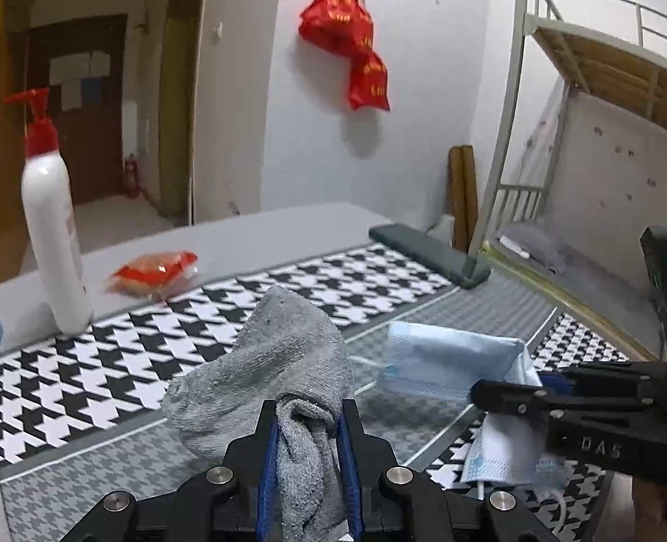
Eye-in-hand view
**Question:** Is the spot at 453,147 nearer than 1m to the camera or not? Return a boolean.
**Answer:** false

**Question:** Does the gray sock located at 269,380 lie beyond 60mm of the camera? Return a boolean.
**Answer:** true

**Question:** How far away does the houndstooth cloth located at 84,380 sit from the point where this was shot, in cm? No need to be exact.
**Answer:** The houndstooth cloth located at 84,380 sits about 18cm away.

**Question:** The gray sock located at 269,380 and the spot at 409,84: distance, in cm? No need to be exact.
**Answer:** approx 184cm

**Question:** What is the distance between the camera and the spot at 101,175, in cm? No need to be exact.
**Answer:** The depth is 287cm.

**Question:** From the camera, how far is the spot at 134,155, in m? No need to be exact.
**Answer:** About 2.96m from the camera.

